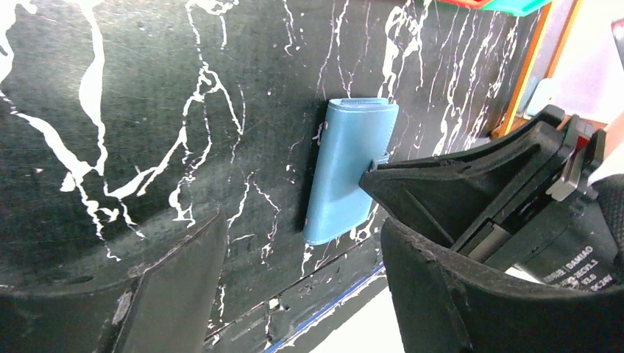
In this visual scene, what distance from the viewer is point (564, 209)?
0.137 meters

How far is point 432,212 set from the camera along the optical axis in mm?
201

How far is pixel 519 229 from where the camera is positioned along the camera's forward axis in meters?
0.155

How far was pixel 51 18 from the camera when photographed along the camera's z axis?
100 millimetres

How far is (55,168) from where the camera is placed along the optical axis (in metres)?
0.116

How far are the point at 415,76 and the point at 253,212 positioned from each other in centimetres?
18.5

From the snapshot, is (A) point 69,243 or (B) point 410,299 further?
(A) point 69,243

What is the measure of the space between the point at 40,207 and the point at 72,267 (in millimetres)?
32

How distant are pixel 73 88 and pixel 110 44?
0.066 feet

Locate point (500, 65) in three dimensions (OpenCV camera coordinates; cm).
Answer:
(26.3, -15.5, 42.5)

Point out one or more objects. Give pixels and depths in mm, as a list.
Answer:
- wallet (349, 169): 223 mm

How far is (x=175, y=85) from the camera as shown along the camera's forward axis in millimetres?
135

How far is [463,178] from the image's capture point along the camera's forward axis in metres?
0.176

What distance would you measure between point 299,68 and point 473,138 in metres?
0.381

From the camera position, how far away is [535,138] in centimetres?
14.3

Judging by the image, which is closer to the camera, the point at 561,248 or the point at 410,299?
the point at 410,299

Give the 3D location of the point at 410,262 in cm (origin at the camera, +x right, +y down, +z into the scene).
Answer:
(3.4, 2.7, 10.3)

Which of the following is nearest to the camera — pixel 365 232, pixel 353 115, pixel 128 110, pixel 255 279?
pixel 128 110
